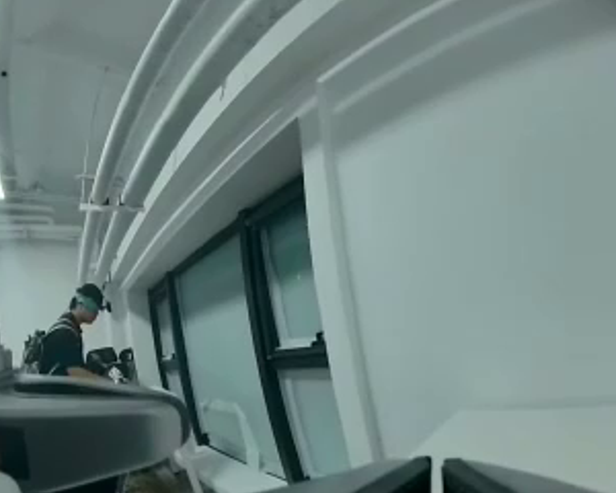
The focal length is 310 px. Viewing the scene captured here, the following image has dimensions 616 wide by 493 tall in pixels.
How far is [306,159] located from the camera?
1063 mm

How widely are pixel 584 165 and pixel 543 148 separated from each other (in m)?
0.097

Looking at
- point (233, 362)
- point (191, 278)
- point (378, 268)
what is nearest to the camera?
point (378, 268)

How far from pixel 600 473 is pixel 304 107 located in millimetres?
1244

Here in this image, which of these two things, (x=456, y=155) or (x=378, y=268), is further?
(x=378, y=268)

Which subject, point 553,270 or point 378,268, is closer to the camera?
point 553,270

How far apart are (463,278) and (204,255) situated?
210.2 cm

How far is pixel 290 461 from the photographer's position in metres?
1.529

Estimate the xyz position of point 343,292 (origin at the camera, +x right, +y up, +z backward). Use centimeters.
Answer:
(9.9, -13.2, -90.2)

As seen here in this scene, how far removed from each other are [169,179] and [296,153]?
36.29 inches

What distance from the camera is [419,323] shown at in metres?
0.727

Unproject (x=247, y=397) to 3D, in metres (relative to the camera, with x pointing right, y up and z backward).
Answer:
(-0.442, -0.947, -1.969)

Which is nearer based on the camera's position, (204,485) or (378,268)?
(378,268)

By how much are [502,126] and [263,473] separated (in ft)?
7.317

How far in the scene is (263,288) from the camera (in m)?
1.760

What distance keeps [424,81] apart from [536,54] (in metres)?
0.302

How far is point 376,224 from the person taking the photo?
2.813 feet

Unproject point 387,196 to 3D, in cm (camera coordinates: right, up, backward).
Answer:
(20.6, 14.1, -83.6)

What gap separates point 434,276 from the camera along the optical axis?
705mm

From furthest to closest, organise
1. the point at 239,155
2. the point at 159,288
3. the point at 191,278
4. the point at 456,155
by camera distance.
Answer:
1. the point at 159,288
2. the point at 191,278
3. the point at 239,155
4. the point at 456,155

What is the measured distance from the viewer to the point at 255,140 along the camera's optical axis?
1344mm

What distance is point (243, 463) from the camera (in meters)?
2.018

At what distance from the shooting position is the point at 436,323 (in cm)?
69.0
